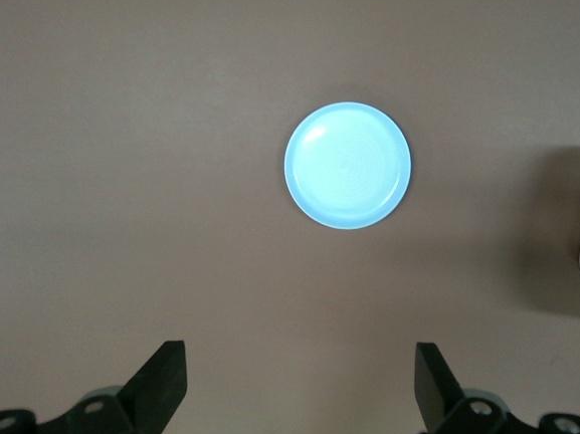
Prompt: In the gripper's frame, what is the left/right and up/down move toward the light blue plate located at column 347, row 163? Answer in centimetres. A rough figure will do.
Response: Right by 4 cm, up by 11 cm.

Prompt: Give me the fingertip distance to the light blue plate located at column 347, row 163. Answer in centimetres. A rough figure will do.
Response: 44 cm.

